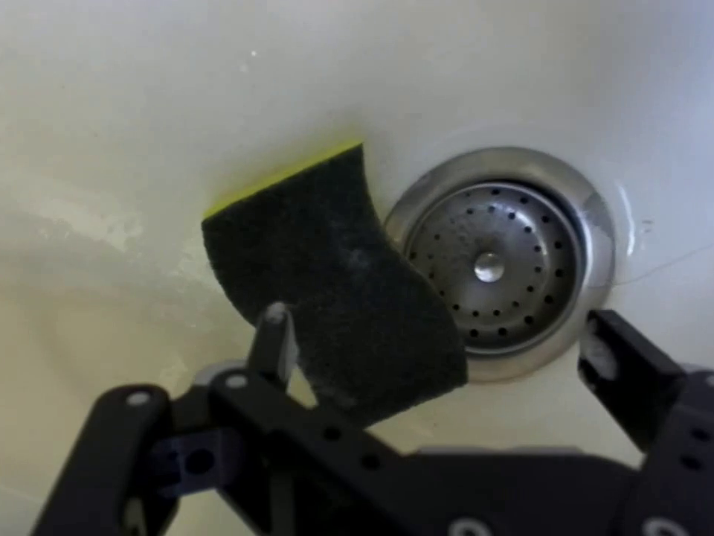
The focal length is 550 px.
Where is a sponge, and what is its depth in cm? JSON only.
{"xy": [301, 251], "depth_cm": 21.4}
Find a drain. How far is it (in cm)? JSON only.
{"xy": [500, 228], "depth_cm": 25.5}
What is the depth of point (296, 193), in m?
0.208
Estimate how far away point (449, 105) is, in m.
0.222
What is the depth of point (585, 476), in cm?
9.0
